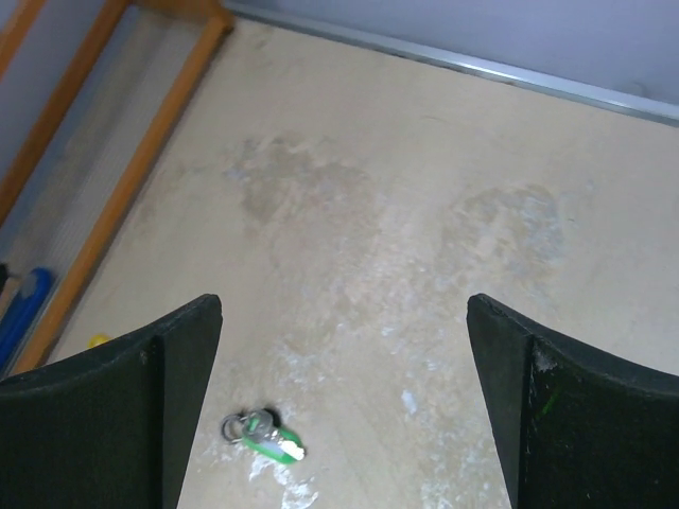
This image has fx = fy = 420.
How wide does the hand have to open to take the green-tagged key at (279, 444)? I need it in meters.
0.030 m
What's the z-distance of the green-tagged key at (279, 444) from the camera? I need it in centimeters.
31.9 cm
